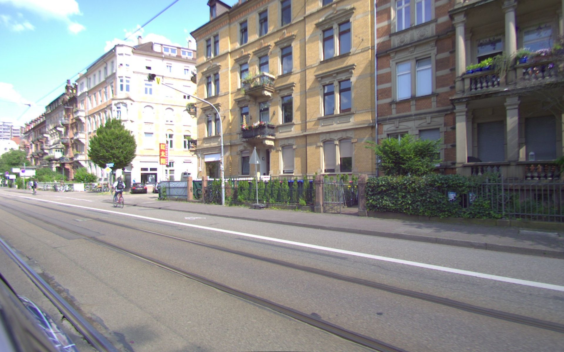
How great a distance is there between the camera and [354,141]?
58.1ft

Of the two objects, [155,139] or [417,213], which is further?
[155,139]

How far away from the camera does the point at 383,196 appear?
10.5 m

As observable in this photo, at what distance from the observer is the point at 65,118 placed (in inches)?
2352

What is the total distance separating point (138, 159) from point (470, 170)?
4091cm

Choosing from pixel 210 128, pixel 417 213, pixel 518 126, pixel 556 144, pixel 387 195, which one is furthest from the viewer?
pixel 210 128

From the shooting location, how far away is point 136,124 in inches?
1655

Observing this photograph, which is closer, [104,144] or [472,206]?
[472,206]

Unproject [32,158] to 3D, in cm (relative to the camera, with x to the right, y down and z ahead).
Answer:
(-6510, -418, 7786)

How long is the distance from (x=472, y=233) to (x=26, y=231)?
13120mm

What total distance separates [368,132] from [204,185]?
33.6 feet

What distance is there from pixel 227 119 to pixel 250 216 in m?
15.1

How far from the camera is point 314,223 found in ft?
32.9

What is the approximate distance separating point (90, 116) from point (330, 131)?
157ft

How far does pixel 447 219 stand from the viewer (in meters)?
9.25

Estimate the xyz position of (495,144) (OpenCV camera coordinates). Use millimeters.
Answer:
(9945, -1370, 13346)

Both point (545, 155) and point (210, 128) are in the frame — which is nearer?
point (545, 155)

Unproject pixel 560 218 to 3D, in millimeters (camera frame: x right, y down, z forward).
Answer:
(8210, 1239, 8507)

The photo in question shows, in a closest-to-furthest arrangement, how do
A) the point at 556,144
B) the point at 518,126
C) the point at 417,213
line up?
1. the point at 417,213
2. the point at 518,126
3. the point at 556,144

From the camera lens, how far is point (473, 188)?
890 cm

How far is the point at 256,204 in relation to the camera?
49.1ft

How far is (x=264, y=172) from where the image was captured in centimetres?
2425

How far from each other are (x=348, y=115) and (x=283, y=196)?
23.5 ft
